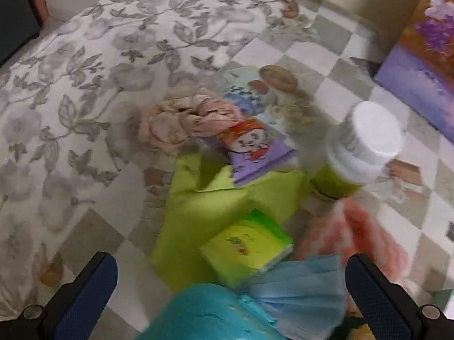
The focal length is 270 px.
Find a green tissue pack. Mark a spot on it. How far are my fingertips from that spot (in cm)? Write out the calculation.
Where the fingertips would meet: pixel (229, 247), depth ≈ 13.1 cm
Green tissue pack: pixel (246, 254), depth ≈ 20.5 cm
Forward = object depth - fingertip depth = 20.5 - 13.1 = 7.4 cm
Right of the fingertips ≈ 1.4 cm
Down from the fingertips ≈ 2.5 cm
Total distance = √(forward² + right² + down²) = √(7.4² + 1.4² + 2.5²) = 7.9 cm
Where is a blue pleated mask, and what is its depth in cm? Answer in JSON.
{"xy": [301, 298], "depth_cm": 18.8}
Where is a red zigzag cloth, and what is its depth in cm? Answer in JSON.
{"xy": [354, 240], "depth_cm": 19.6}
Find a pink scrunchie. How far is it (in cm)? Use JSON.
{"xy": [183, 122], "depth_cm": 25.0}
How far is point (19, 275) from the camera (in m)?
0.204
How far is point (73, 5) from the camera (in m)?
0.822
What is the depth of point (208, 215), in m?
0.240
